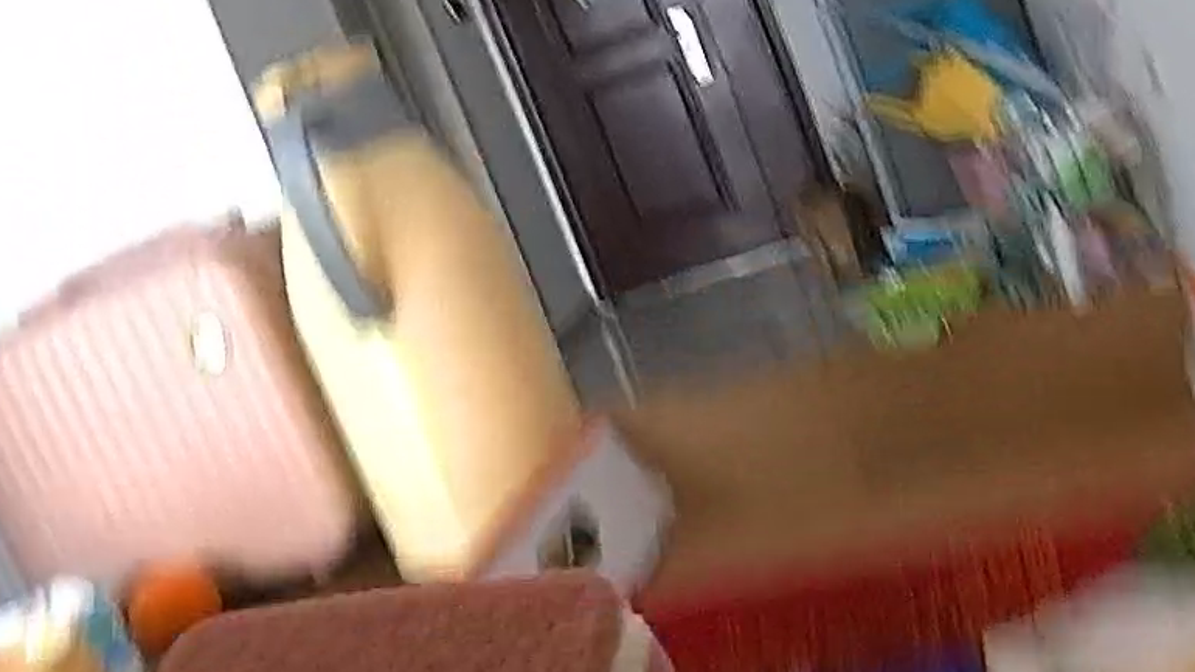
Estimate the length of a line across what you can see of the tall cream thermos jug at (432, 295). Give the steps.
Actual size ≈ 13.7 cm
Edges: (304, 347), (520, 260)
Size in pixels = √((520 - 304)² + (347 - 260)²) = 233 px
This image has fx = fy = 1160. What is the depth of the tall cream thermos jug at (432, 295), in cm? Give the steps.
Depth = focal length × actual size / size in pixels = 1160 × 13.7 / 233 = 68.2 cm
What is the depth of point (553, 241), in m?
4.867
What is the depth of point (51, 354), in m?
0.756
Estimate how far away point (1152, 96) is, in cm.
173.3
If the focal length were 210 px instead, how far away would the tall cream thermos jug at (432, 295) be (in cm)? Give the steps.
Depth = focal length × actual size / size in pixels = 210 × 13.7 / 233 = 12.3 cm
